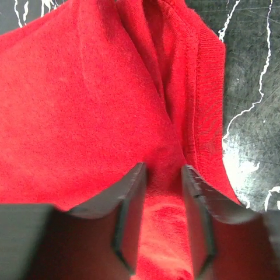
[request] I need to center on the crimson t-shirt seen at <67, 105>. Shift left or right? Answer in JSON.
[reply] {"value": "left"}
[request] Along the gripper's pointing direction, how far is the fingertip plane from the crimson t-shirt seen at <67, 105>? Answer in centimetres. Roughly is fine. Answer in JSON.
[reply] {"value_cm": 4}
